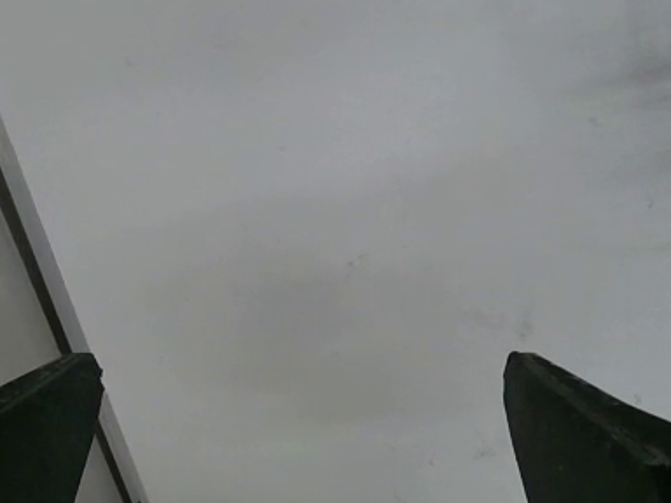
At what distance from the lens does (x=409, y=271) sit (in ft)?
1.184

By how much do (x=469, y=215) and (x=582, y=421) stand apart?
0.245 meters

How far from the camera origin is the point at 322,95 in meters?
0.350

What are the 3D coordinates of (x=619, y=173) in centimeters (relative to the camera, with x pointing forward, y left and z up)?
(31.4, -12.8, 3.5)

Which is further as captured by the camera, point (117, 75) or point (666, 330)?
point (117, 75)

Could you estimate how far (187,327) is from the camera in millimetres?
420

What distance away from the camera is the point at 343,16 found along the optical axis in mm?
335

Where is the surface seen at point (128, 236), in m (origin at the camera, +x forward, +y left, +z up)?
(0.416, 0.126, 0.009)

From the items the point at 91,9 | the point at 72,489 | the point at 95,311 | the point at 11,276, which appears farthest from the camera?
the point at 11,276

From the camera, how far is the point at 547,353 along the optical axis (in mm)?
348

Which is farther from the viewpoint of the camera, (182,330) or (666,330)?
(182,330)

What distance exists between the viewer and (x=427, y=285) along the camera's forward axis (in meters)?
0.360

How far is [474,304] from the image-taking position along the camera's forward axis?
1.161ft

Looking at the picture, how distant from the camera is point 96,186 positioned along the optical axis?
1.355 feet

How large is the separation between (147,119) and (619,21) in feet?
0.804

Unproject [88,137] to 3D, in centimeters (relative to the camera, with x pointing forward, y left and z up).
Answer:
(40.5, 14.6, 6.7)

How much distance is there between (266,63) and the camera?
35.5cm

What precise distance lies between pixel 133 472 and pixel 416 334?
0.866 ft

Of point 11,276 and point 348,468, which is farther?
point 11,276

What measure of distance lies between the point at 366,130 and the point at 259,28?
0.075m

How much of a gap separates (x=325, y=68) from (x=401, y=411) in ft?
0.627

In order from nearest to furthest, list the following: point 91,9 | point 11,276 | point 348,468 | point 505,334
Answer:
point 505,334 → point 91,9 → point 348,468 → point 11,276

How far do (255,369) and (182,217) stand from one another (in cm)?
10.1
